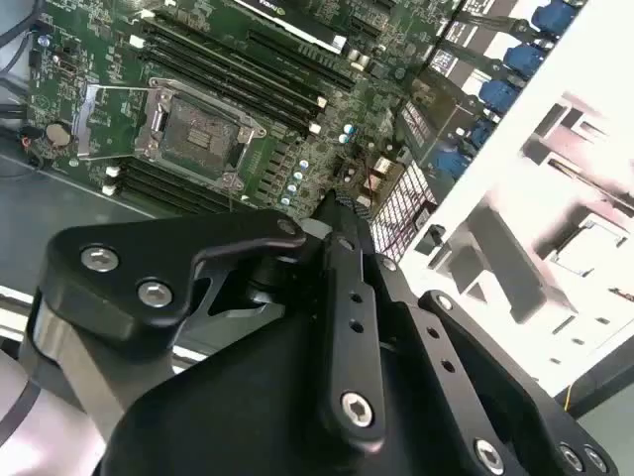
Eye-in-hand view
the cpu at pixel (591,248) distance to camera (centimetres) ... 38.5
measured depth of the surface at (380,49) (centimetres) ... 30.0
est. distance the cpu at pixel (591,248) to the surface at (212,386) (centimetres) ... 43.2
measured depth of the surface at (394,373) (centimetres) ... 8.8
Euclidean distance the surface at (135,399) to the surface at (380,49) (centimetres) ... 30.2
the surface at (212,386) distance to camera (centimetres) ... 6.5
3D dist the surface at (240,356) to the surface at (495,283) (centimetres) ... 41.8
